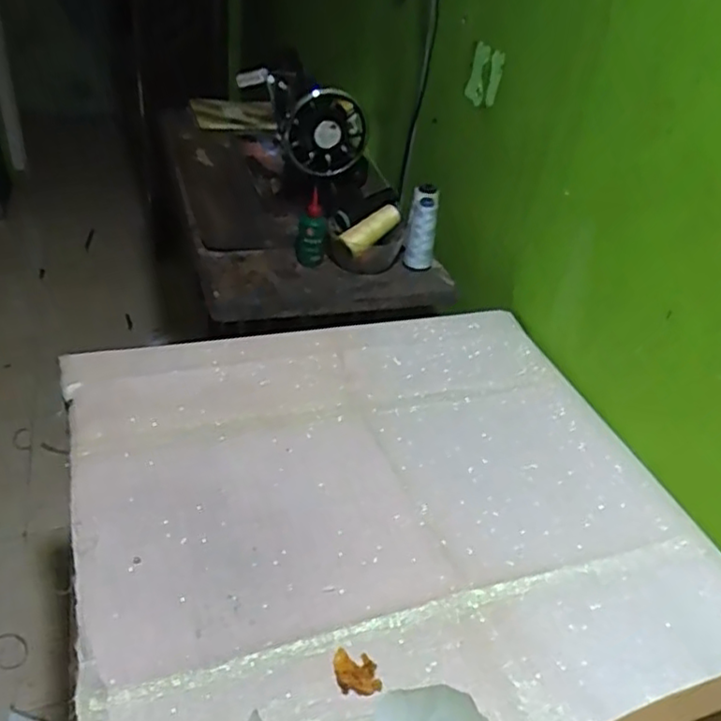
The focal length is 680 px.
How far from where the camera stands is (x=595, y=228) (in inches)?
31.54

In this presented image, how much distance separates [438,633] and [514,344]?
440 millimetres

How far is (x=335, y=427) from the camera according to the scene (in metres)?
0.774

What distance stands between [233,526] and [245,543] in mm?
23

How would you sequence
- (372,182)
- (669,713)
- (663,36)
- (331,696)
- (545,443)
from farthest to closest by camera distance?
1. (372,182)
2. (545,443)
3. (663,36)
4. (331,696)
5. (669,713)

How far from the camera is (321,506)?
2.227 ft

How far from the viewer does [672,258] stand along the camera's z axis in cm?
70.1

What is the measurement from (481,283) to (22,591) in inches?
41.78

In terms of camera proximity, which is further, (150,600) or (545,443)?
(545,443)

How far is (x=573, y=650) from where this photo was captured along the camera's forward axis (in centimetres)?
57.2

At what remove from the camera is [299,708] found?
20.29 inches

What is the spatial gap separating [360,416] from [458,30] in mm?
588

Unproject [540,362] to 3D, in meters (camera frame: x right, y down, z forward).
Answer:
(0.235, 0.003, 0.884)

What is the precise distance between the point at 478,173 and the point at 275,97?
39.7cm

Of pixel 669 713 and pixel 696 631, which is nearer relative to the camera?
pixel 669 713

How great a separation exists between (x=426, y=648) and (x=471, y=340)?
44.5 centimetres

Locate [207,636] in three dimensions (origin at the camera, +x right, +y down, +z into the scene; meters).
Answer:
(-0.124, 0.224, 0.551)

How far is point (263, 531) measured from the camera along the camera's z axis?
0.647 meters

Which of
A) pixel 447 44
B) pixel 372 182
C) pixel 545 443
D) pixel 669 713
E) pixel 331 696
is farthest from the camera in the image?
pixel 372 182

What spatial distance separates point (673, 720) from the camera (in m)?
0.428

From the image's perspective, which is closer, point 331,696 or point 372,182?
point 331,696

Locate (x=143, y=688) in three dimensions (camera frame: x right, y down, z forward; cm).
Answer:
(-16.4, 24.8, 51.2)

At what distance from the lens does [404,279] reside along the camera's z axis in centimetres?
103.2
